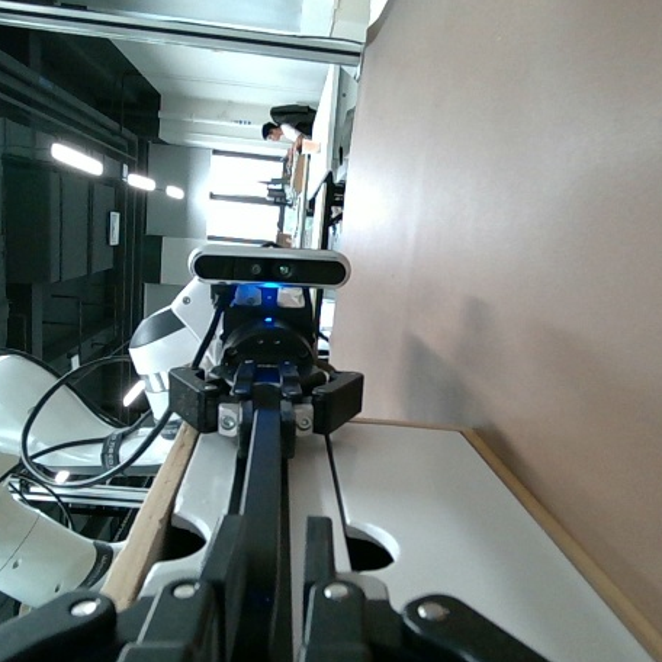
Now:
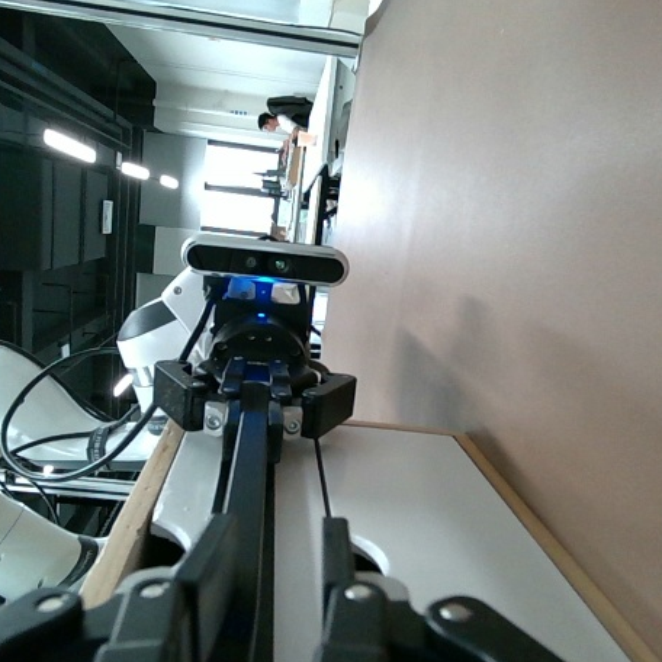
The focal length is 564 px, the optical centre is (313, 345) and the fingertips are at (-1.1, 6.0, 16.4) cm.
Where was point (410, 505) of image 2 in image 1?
[418, 497]
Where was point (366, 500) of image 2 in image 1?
[377, 492]
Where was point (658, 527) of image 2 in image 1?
[660, 513]
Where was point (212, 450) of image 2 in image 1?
[227, 449]
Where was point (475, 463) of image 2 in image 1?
[482, 457]
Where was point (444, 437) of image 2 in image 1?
[452, 432]
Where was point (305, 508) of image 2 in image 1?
[318, 502]
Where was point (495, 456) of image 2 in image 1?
[501, 449]
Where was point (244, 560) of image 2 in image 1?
[262, 554]
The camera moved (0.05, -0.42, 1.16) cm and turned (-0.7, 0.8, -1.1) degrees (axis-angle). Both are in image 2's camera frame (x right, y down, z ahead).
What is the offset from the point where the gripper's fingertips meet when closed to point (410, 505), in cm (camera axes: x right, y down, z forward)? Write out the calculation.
Match in image 1: (418, 497)
Lens distortion: small
Corrected for the turn = (418, 497) rotated by (0.7, -0.8, 1.1) degrees = (407, 491)
Parallax in y = 491 - 505 = -14 px
Pixels from centre = 491 - 345 = 146 px
Depth = (focal length * move down - pixels from centre * move ahead) / parallax = (564 * (-0.42) - 146 * 1.16) / (-14) = (-236.88 - 169.36) / (-14) = -406.24 / (-14) = 29.0 cm
Right of the camera = (x - centre x) * depth / focal length = (410 - 313) * 29.0 / 564 = 5.0 cm
Down from the camera = (y - centre y) * depth / focal length = (505 - 345) * 29.0 / 564 = 8.2 cm
Offset = (right, down, depth) - fingertips = (5.0, 8.2, 29.0) - (-1.1, 6.0, 16.4) = (6.1, 2.2, 12.6) cm
Would closing now pinch that exact spot? no
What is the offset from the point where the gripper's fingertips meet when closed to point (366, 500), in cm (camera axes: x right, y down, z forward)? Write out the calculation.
Match in image 1: (377, 492)
Lens distortion: small
Corrected for the turn = (377, 492) rotated by (0.7, -0.8, 1.1) degrees = (366, 486)
Parallax in y = 486 - 500 = -14 px
Pixels from centre = 486 - 345 = 141 px
Depth = (focal length * move down - pixels from centre * move ahead) / parallax = (564 * (-0.42) - 141 * 1.16) / (-14) = (-236.88 - 163.56) / (-14) = -400.44 / (-14) = 28.6 cm
Right of the camera = (x - centre x) * depth / focal length = (366 - 313) * 28.6 / 564 = 2.7 cm
Down from the camera = (y - centre y) * depth / focal length = (500 - 345) * 28.6 / 564 = 7.9 cm
Offset = (right, down, depth) - fingertips = (2.7, 7.9, 28.6) - (-1.1, 6.0, 16.4) = (3.8, 1.9, 12.2) cm
Would closing now pinch that exact spot? no
